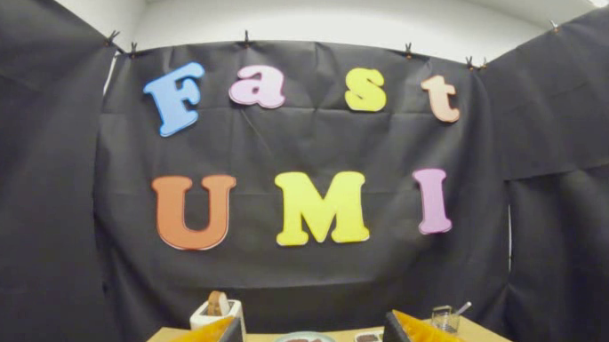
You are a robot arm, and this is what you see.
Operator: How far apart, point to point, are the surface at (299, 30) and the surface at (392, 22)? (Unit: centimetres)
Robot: 56.6
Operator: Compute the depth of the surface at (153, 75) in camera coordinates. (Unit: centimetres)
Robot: 111.9
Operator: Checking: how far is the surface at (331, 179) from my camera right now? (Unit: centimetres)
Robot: 108.3
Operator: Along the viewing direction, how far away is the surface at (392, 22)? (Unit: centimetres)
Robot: 145.3
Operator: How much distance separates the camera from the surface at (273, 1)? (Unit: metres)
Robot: 1.448
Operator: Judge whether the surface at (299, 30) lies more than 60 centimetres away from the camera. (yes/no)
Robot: yes
